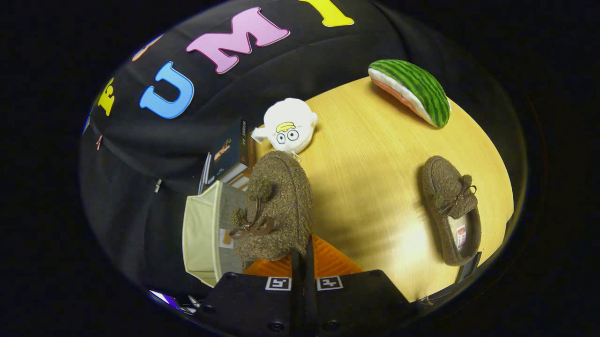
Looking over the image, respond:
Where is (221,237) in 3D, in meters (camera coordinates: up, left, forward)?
(-0.123, 0.143, 0.215)

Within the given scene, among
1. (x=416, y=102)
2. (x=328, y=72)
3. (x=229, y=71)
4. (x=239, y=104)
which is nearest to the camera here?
(x=416, y=102)

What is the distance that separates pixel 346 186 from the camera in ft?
1.075

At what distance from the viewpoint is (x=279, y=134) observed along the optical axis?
0.392 metres

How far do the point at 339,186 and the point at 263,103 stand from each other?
1.921ft

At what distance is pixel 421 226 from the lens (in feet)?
0.660

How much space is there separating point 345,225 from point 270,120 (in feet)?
1.198

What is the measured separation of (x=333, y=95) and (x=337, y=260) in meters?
0.595

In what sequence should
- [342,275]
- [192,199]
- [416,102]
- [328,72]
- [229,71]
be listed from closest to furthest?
[342,275] < [416,102] < [192,199] < [229,71] < [328,72]

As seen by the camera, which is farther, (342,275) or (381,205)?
(381,205)

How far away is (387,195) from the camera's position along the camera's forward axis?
26.8 cm

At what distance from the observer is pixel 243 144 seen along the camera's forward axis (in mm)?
451

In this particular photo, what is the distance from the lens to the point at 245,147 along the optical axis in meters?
0.447

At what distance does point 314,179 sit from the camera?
38.1cm

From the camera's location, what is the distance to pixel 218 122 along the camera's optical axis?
66.1 cm

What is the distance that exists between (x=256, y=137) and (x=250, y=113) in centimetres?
33.7

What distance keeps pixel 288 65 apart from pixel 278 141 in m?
0.442

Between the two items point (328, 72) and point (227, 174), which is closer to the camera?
point (227, 174)

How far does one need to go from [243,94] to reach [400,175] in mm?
703

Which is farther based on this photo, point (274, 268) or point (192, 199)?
point (192, 199)

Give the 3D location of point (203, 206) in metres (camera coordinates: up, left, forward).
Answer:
(-0.106, 0.296, 0.373)

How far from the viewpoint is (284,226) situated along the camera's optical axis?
115mm

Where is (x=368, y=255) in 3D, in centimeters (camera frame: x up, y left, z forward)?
(-17.4, -11.8, 23.2)
